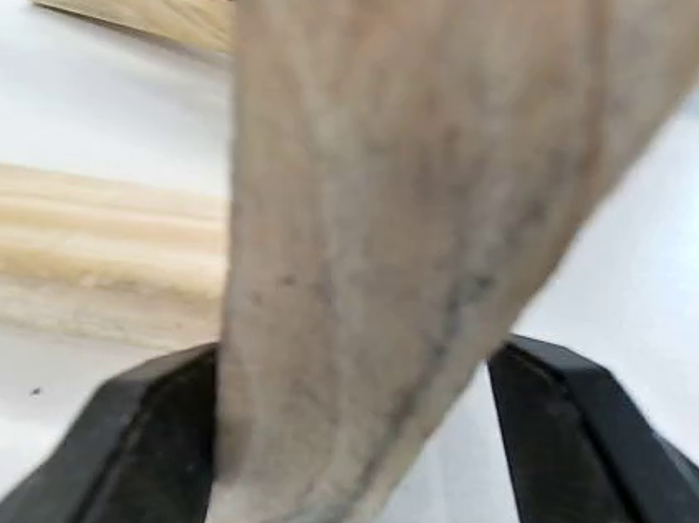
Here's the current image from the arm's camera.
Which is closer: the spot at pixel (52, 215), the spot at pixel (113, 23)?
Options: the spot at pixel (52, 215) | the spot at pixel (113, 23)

the spot at pixel (52, 215)

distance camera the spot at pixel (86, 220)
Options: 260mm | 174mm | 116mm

116mm

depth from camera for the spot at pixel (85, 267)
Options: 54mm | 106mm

106mm

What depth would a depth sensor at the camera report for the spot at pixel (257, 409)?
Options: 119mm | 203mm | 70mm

70mm

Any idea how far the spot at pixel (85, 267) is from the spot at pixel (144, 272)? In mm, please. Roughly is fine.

13mm

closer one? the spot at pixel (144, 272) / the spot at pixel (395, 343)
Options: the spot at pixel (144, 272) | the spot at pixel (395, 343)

the spot at pixel (395, 343)

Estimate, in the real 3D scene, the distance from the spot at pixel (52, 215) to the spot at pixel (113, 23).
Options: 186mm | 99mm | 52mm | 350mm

186mm

